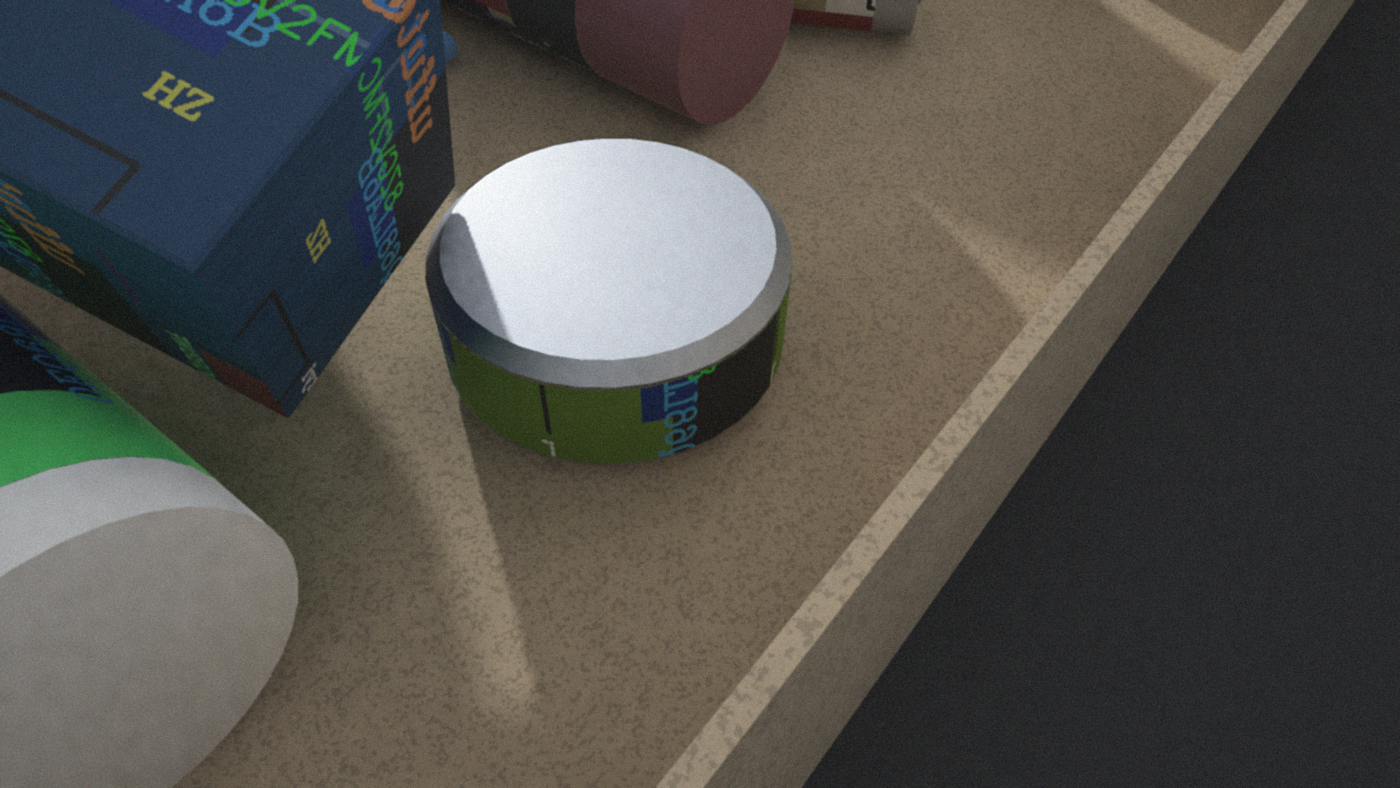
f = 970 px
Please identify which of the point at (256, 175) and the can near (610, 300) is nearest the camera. the point at (256, 175)
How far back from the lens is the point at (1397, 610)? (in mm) 208 mm
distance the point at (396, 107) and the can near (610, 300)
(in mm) 58 mm
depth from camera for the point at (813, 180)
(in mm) 297 mm
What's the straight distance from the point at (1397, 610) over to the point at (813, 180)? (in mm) 182 mm
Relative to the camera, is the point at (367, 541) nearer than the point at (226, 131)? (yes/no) no
